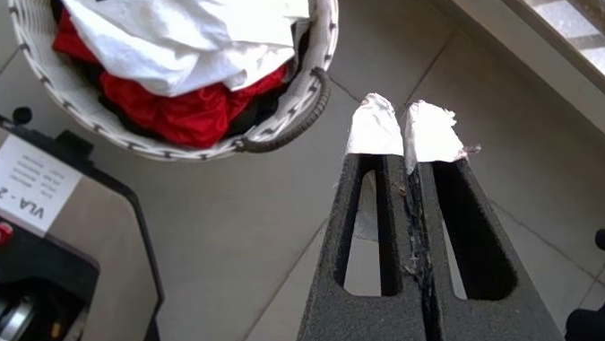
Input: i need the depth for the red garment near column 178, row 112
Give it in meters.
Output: ~0.77m
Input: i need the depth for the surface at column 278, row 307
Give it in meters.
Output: ~1.29m
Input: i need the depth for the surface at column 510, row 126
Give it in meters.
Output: ~1.29m
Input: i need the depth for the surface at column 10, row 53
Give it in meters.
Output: ~1.16m
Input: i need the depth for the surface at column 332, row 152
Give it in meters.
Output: ~1.25m
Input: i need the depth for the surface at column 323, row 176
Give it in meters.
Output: ~1.27m
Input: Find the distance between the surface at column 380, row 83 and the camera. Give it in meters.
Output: ~1.25m
